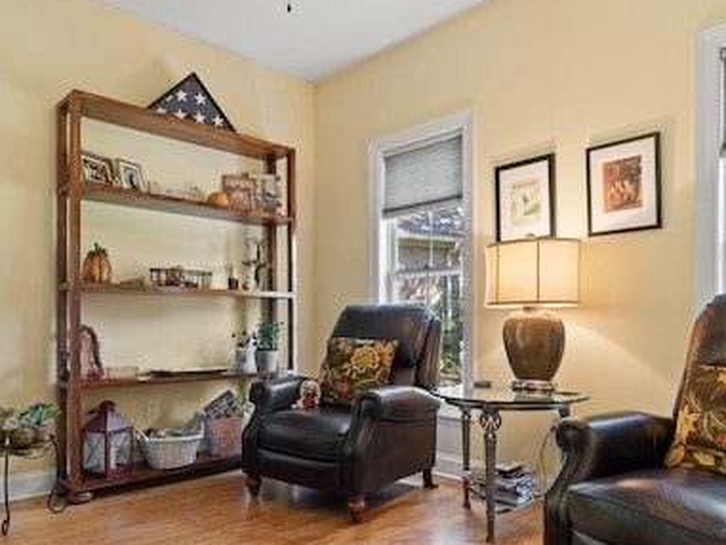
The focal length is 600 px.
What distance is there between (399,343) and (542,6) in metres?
2.00

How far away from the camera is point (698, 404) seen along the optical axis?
2.04 m

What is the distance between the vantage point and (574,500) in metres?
1.90

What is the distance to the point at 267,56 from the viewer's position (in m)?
4.31

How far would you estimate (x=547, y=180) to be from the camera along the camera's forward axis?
330 cm

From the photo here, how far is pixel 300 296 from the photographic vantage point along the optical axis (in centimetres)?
457

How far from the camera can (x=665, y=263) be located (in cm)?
284

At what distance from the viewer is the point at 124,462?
3340 mm

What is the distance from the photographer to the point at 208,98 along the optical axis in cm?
394

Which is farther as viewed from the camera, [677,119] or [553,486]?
[677,119]

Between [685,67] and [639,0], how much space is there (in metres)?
0.44

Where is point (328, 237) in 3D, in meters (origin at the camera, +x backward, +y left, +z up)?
(-4.56, 0.26, 0.26)

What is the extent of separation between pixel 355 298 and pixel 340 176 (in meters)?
0.93

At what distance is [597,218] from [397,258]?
4.83ft

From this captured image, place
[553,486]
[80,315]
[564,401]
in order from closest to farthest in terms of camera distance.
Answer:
[553,486], [564,401], [80,315]

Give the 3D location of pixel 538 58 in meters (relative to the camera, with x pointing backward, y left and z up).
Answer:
(-3.42, -0.96, 1.16)

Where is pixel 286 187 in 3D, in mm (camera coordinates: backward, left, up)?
(-4347, 549, 597)

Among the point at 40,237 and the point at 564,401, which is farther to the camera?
the point at 40,237

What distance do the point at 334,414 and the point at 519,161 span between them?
174 centimetres

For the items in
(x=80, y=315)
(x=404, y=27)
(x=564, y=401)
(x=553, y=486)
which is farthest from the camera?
(x=404, y=27)

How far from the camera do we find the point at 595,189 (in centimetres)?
311

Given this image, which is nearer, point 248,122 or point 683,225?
point 683,225

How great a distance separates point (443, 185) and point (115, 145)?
2.02 metres
